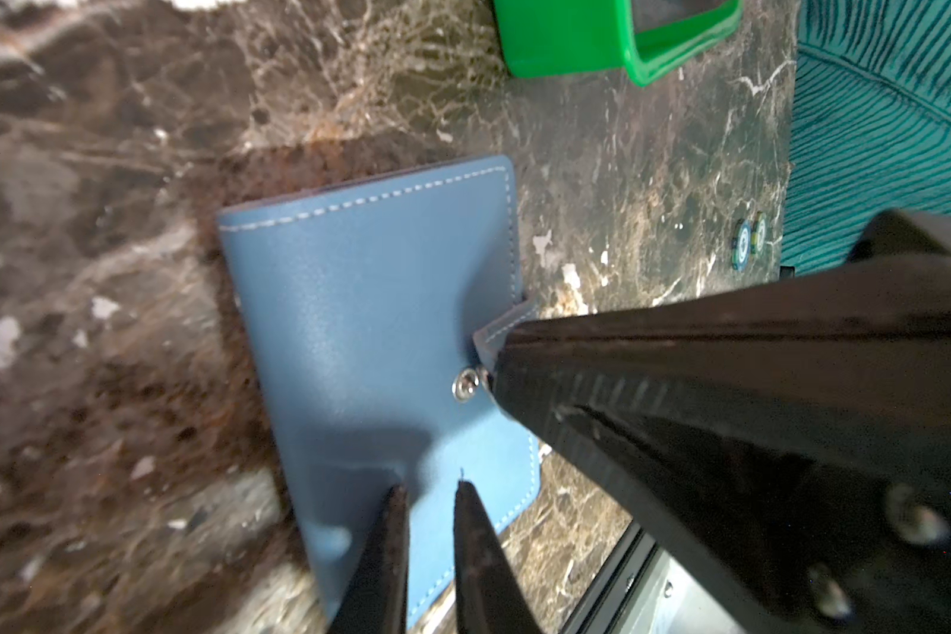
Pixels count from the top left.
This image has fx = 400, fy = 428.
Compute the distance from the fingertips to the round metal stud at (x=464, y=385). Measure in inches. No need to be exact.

1 inch

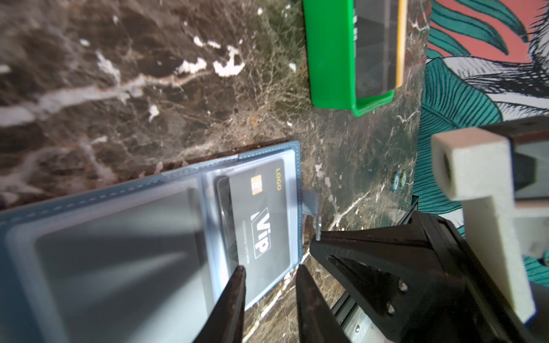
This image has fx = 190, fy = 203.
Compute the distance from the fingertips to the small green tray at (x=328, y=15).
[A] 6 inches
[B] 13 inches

A

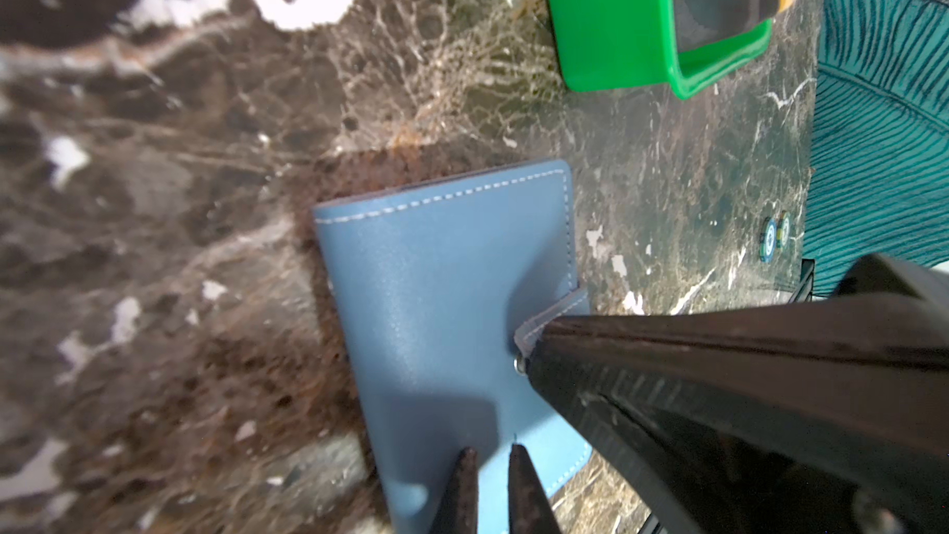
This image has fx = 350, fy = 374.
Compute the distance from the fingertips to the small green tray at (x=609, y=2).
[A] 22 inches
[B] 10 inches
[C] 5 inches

C

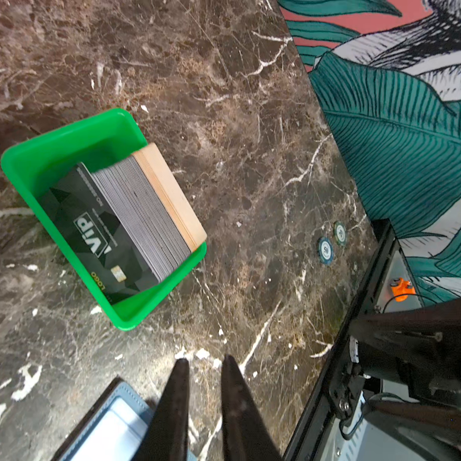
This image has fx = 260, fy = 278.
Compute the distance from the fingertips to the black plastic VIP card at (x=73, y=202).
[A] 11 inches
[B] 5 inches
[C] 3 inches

B

